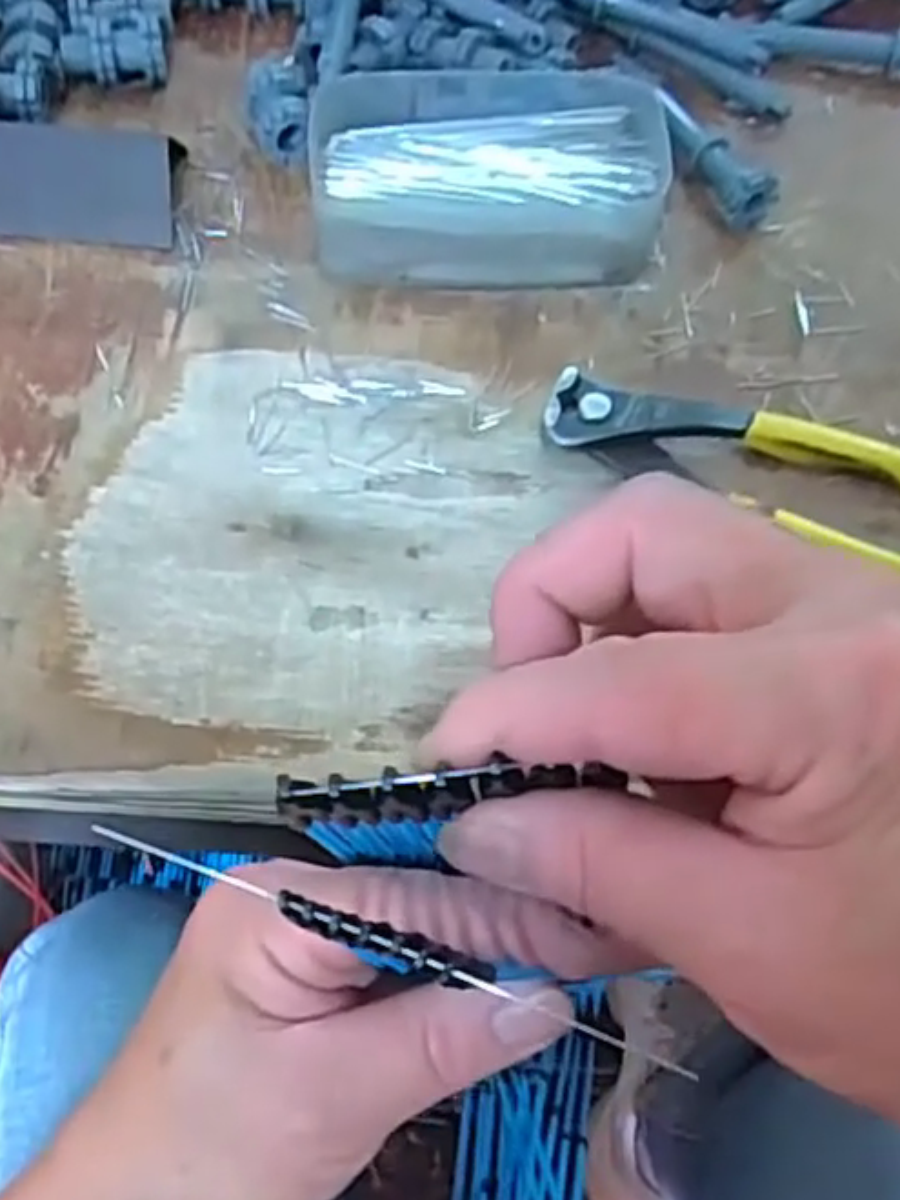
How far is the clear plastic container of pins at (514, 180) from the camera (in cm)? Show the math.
Edge pixels: (310, 173), (674, 173)
Physical size ~ 12.6 cm
Size in pixels = 674 - 310 = 364 px
Focal length ~ 1150 px
Distance = focal length * physical size / size in pixels = 1150 * 12.6 / 364 = 39.8 cm
